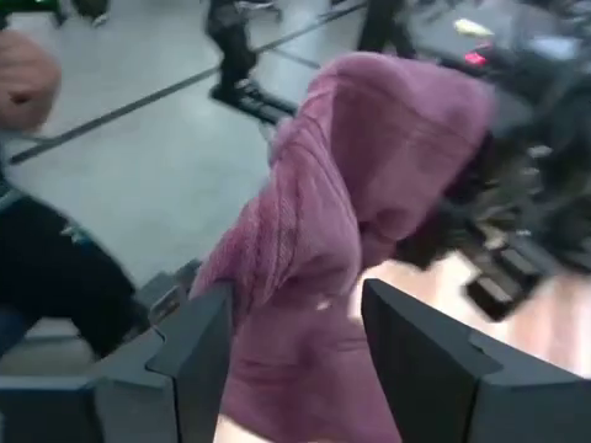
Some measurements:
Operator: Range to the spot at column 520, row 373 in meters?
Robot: 0.061 meters
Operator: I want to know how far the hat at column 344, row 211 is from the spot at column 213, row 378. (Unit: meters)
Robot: 0.069 meters
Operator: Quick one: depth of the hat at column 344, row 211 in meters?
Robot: 0.131 meters
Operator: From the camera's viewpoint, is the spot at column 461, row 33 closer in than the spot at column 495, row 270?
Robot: No
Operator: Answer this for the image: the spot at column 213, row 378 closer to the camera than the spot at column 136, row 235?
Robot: Yes
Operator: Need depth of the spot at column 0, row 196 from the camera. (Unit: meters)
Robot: 0.736 meters
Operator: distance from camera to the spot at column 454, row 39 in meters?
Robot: 1.072 meters
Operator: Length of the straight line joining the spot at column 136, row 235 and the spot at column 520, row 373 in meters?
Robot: 1.687 meters
